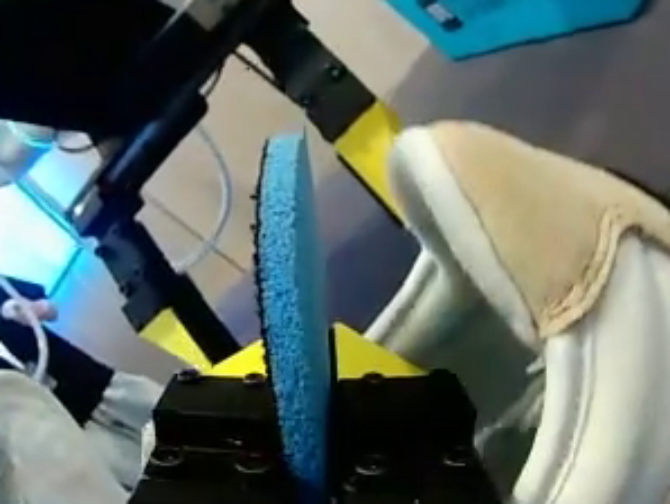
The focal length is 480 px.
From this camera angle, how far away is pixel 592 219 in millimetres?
67

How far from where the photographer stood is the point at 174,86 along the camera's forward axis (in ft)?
0.531

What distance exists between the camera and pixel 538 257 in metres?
0.067

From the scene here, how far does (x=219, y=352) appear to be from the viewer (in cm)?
17.2

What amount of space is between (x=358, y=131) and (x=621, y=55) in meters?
0.219

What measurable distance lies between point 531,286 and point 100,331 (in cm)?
207.3

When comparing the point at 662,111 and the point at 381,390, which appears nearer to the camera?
the point at 381,390

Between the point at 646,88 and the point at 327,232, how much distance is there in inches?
16.80

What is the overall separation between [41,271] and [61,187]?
369 millimetres

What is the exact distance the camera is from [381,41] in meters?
1.560

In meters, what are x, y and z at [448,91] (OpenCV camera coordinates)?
(0.133, -0.182, 0.513)

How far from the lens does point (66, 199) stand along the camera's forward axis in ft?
5.783

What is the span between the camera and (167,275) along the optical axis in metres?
0.178

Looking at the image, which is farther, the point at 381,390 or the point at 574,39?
the point at 574,39

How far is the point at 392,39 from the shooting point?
62.04 inches

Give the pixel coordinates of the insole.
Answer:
(286,241)

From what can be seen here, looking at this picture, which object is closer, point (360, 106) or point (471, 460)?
point (471, 460)

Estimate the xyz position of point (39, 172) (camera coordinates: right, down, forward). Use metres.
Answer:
(-1.264, -0.286, 1.724)
